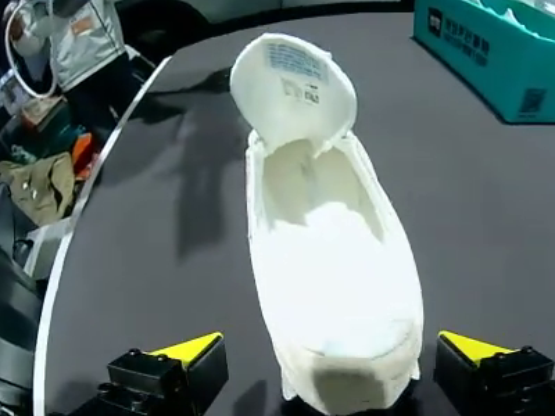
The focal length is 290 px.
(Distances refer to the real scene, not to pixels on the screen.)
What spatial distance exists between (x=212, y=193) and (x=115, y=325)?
6.81 inches

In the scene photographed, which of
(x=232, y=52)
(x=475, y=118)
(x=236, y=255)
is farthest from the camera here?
(x=232, y=52)

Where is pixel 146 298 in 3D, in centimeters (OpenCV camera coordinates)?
(-12.8, 8.2, 25.2)

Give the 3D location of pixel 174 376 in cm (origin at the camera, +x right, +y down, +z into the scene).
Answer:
(-3.3, 4.8, 7.3)

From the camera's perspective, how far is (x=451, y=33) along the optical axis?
0.380 metres

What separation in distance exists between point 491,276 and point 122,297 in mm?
342

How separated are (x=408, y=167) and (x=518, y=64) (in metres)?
0.217

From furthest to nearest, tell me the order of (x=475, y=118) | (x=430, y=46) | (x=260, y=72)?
(x=430, y=46) > (x=475, y=118) > (x=260, y=72)

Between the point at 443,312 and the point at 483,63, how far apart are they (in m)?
0.374

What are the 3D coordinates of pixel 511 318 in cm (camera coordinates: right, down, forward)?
(17.8, 8.4, 16.2)

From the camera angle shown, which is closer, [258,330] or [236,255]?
[258,330]

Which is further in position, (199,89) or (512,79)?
(199,89)

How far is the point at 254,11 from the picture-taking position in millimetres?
2017

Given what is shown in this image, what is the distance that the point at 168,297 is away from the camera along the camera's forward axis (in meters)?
0.248

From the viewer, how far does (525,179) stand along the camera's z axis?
24.0 cm

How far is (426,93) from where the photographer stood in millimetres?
370

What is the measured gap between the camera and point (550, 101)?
259 mm

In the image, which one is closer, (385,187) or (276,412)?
(276,412)

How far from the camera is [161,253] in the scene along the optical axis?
0.925 feet

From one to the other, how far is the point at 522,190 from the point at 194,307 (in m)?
0.345

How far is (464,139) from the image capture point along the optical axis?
29.6 centimetres

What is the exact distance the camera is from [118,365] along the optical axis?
7.1 centimetres

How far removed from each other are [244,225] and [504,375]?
0.811ft
